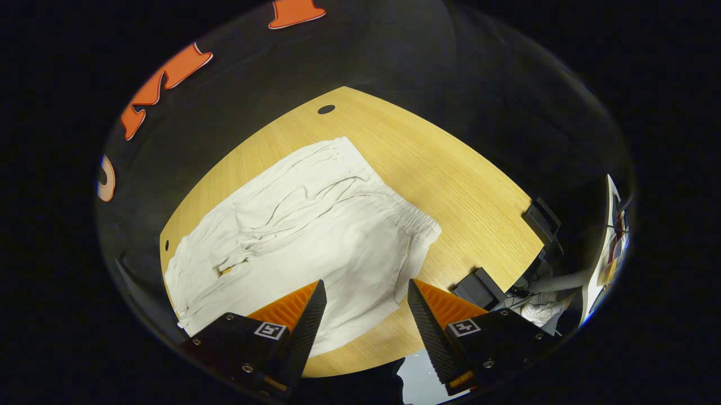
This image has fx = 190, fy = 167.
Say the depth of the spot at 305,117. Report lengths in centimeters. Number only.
44.8
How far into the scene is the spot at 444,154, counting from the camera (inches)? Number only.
11.8
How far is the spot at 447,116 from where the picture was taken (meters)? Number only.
0.608
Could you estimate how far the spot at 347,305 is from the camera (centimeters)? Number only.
20.0
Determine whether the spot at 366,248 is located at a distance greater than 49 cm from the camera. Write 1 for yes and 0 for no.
0
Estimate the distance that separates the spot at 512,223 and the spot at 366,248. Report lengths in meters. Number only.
0.240
